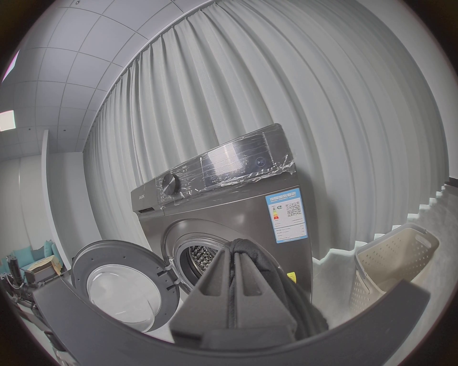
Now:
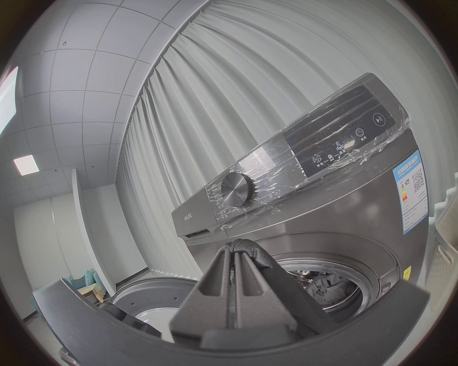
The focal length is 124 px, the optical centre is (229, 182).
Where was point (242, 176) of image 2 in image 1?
[174, 178]
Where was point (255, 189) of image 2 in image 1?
[180, 187]
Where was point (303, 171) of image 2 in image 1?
[204, 183]
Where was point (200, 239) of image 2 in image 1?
[148, 214]
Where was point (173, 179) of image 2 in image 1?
[140, 160]
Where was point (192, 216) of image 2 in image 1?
[144, 197]
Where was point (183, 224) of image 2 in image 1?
[138, 202]
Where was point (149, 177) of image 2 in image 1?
[117, 153]
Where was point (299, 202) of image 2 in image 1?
[201, 200]
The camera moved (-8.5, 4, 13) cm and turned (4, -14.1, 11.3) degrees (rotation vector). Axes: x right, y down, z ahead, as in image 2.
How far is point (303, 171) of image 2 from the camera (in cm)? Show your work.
Same point in image 1: (204, 183)
Lens distortion: too large to triangulate
Estimated depth: about 15.5 cm
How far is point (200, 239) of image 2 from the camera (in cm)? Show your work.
Same point in image 1: (148, 214)
Lens distortion: too large to triangulate
Estimated depth: about 32.3 cm
